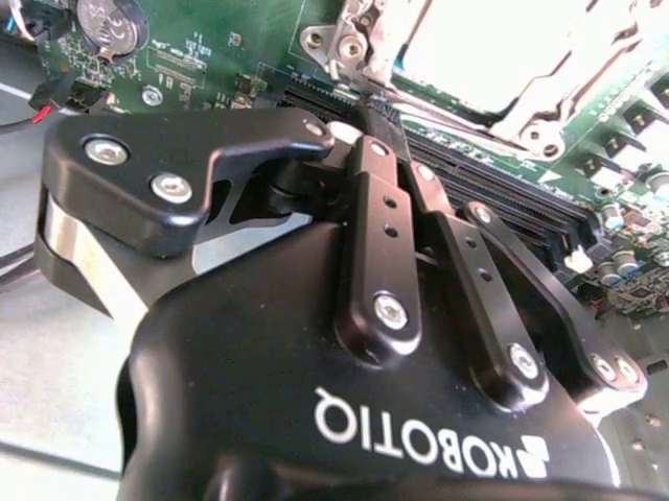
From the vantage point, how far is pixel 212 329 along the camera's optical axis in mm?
65

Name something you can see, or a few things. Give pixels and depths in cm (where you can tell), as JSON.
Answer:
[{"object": "silvery cpu cover", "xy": [570, 88], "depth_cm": 14.3}, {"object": "green circuit board", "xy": [209, 52]}]

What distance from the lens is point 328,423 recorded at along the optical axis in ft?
0.204

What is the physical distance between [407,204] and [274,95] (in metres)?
0.081

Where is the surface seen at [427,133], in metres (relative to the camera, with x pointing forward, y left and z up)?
(0.169, -0.038, 0.045)

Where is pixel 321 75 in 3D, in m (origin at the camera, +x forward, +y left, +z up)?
(0.154, 0.005, 0.063)

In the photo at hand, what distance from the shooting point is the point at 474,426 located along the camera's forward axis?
7.3 cm

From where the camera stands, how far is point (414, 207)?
125 millimetres

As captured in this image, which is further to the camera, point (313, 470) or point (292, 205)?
point (292, 205)

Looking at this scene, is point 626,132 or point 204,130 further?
point 626,132

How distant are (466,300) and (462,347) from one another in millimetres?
11

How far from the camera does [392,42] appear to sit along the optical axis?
13.5 centimetres

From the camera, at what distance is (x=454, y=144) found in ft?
0.564

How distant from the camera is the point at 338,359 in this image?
0.234 ft

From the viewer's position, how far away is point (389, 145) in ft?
0.468

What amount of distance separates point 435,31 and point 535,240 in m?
0.121

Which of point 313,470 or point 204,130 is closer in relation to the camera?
point 313,470

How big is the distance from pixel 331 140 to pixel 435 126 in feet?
0.178
